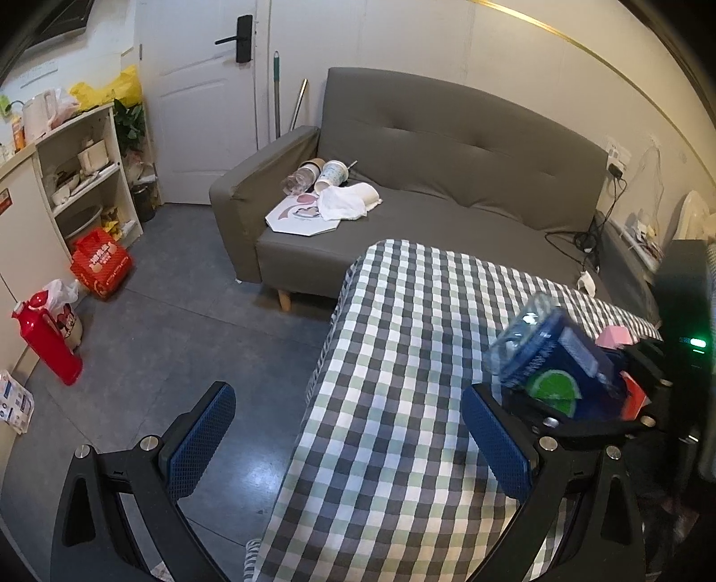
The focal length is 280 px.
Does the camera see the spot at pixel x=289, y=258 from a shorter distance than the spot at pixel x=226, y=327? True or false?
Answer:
true
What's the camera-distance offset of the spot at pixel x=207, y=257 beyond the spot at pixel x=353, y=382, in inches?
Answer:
35 in
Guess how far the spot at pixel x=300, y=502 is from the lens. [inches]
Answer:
5 in
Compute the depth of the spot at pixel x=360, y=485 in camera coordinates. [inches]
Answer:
6 in
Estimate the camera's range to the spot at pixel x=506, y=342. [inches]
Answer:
6 in
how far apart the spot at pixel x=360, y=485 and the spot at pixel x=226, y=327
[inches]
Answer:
32 in
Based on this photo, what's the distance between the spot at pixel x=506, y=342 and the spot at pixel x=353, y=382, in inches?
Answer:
4 in
